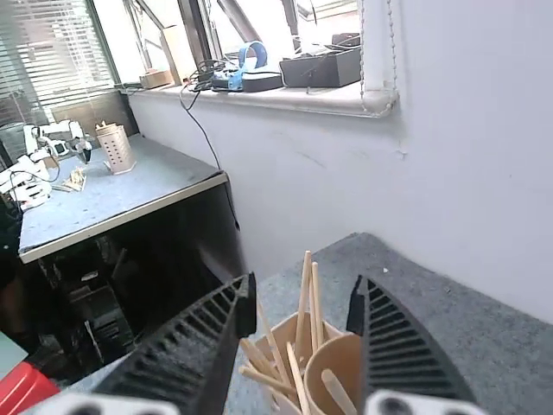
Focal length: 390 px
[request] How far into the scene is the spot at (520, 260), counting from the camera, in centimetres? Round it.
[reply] 46 cm
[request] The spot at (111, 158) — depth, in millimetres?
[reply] 1522 mm
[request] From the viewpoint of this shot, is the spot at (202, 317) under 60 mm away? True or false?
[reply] false
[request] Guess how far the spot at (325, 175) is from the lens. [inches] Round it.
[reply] 29 in
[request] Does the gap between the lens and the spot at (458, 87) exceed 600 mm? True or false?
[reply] false
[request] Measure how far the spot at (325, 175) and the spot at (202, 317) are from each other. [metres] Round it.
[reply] 0.65 m
